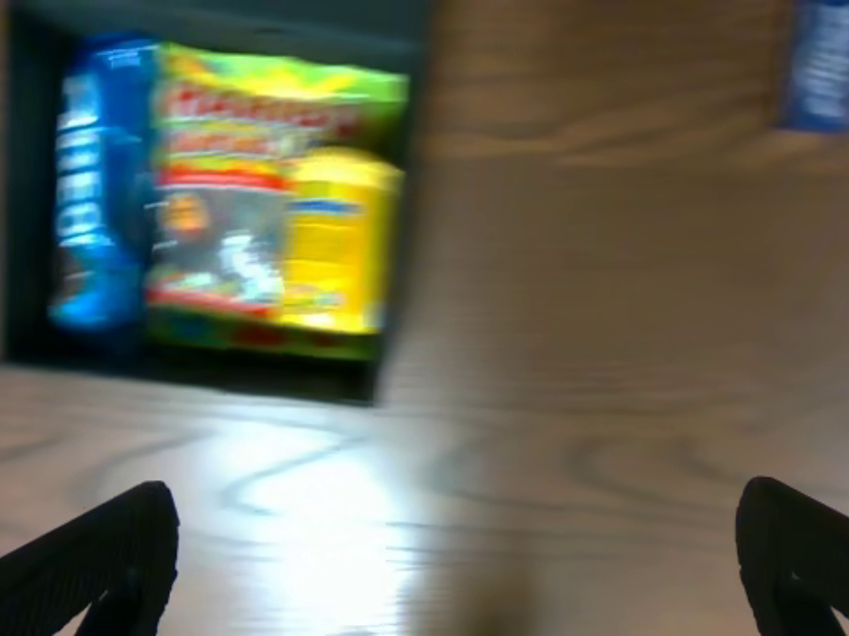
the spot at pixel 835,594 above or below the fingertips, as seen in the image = below
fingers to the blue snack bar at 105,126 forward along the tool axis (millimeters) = 250
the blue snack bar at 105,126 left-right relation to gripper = left
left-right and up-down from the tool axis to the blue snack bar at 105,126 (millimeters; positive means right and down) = (-188, -36)
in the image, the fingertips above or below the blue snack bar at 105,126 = below
